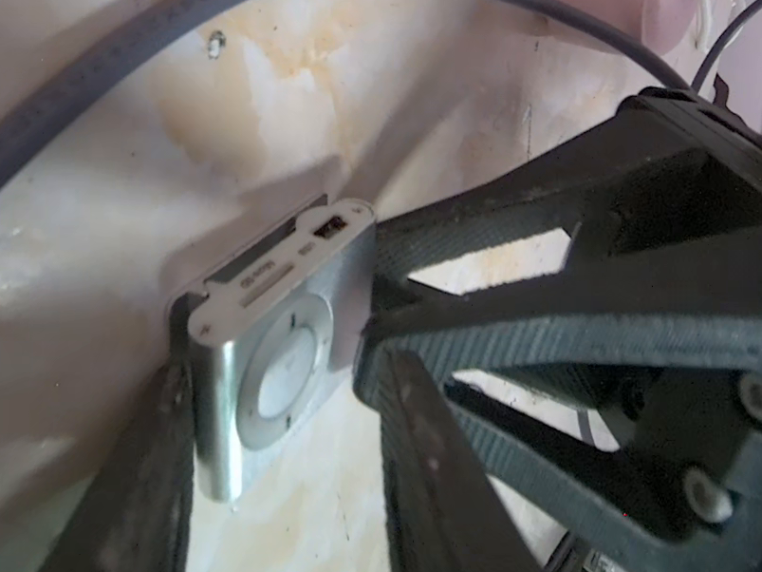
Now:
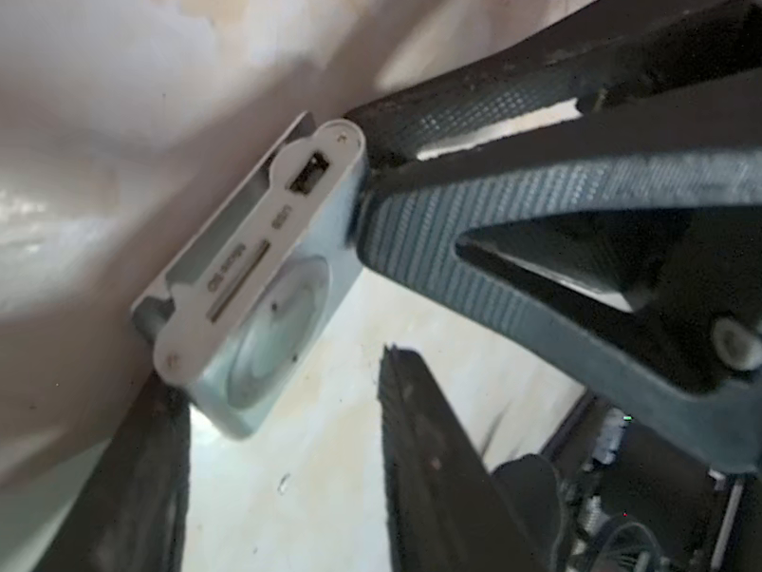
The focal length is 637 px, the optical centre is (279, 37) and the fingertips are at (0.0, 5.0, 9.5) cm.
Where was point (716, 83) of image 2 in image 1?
[677, 247]
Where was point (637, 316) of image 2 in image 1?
[613, 458]
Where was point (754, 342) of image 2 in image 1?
[721, 496]
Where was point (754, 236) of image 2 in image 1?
[718, 388]
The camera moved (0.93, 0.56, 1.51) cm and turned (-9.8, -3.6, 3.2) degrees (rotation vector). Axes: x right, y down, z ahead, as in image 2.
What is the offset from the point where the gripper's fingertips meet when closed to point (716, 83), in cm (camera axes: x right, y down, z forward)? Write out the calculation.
Match in image 1: (677, 247)
Lens distortion: small, but non-square pixels can throw off triangulation
Estimated depth: about 9.7 cm
Right of the camera = (x - centre x) * depth / focal length = (716 - 279) * 9.7 / 637 = 6.7 cm
Down from the camera = (y - centre y) * depth / focal length = (83 - 37) * 9.7 / 637 = 0.7 cm
Offset = (right, down, depth) - fingertips = (6.7, 0.7, 9.7) - (0.0, 5.0, 9.5) = (6.7, -4.3, 0.2) cm
Between the fingers? no
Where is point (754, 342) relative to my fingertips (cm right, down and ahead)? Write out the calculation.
Match in image 1: (721, 496)
Lens distortion: small
With the camera's turn undone = (721, 496) rotated by (9.8, 3.6, -3.2) degrees = (756, 339)
Parallax in y = 339 - 342 = -3 px, too small to triangulate
Estimated depth: about 9.7 cm
Right of the camera: about 7.2 cm
Down from the camera: about 4.4 cm
Offset = (right, down, depth) - fingertips = (7.2, 4.4, 9.7) - (0.0, 5.0, 9.5) = (7.2, -0.6, 0.2) cm
Between the fingers? no
